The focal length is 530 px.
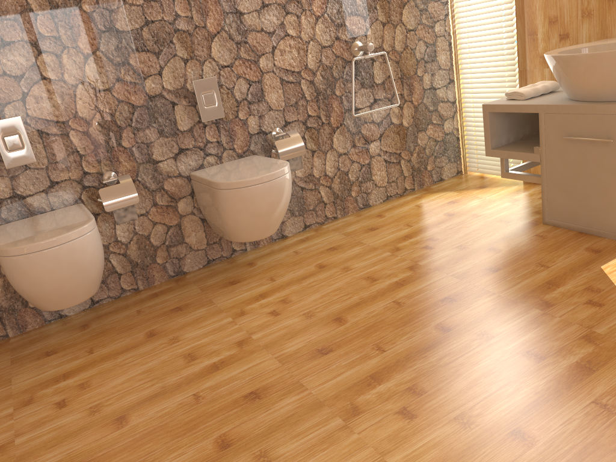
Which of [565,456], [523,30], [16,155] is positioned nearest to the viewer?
[565,456]

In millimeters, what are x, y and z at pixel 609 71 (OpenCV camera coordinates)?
(1166, -615, 2062)

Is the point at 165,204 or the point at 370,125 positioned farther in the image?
the point at 370,125

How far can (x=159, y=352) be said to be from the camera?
6.73 feet

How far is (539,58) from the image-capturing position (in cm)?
286

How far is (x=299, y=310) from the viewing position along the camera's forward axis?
85.4 inches

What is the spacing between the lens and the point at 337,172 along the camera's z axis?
308cm

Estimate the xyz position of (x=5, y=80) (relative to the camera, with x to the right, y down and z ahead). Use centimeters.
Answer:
(-124, -62, 219)

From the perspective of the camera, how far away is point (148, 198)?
257 centimetres

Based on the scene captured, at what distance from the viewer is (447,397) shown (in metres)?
1.52

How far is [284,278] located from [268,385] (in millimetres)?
819

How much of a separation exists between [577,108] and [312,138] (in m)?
1.32

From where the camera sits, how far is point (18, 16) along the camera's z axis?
7.10 feet

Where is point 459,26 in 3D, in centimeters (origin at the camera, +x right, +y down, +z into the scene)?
(93, -126, 327)

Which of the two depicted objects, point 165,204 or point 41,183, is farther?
point 165,204

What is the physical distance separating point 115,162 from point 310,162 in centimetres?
104

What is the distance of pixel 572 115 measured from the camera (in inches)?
88.7

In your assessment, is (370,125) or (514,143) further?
(370,125)

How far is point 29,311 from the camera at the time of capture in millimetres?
2412

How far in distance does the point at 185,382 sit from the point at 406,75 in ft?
7.29

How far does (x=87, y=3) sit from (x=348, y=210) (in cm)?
171

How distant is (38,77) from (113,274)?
0.93 metres

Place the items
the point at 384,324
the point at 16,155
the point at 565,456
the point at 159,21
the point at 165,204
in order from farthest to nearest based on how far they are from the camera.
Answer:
1. the point at 165,204
2. the point at 159,21
3. the point at 16,155
4. the point at 384,324
5. the point at 565,456
